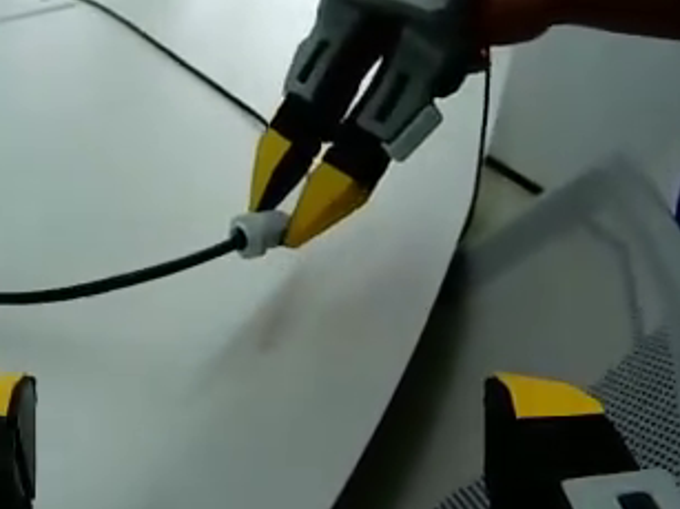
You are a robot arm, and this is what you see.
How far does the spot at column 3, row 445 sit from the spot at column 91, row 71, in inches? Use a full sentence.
The spot at column 3, row 445 lies at a distance from the spot at column 91, row 71 of about 17.6 inches.
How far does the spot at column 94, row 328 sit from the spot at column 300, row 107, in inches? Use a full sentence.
The spot at column 94, row 328 lies at a distance from the spot at column 300, row 107 of about 6.5 inches.
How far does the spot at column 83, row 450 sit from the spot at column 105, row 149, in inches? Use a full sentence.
The spot at column 83, row 450 lies at a distance from the spot at column 105, row 149 of about 9.6 inches.
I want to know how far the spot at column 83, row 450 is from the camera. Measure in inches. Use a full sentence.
The distance between the lens and the spot at column 83, row 450 is 7.2 inches.
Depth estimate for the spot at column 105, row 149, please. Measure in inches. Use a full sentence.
From the viewpoint of this photo, the spot at column 105, row 149 is 13.0 inches away.
